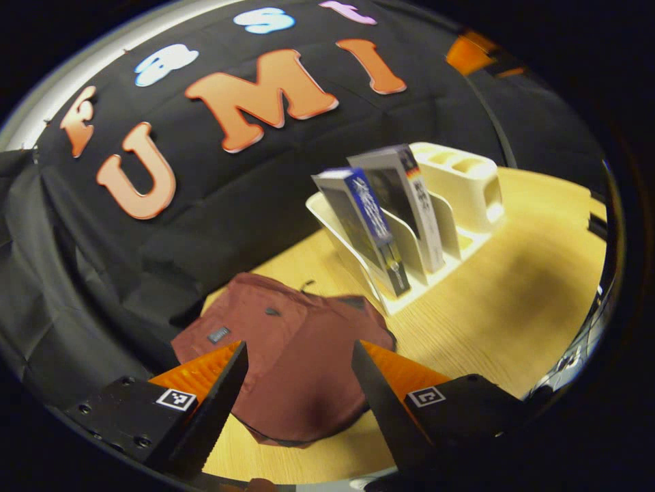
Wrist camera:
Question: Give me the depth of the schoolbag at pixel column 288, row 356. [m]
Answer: 0.311

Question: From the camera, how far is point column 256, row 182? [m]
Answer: 0.579

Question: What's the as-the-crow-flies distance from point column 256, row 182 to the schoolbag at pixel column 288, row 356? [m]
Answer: 0.513

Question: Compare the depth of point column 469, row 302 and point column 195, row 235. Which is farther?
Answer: point column 195, row 235

